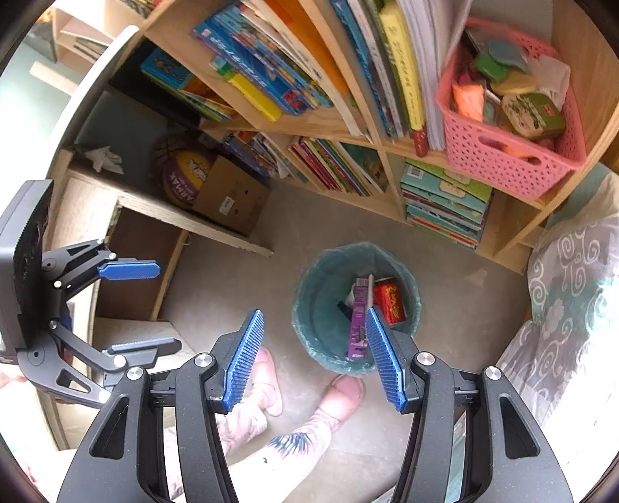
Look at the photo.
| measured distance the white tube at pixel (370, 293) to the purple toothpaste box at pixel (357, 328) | 10 cm |
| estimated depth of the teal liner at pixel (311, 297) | 51 cm |
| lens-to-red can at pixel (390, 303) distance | 51 cm |
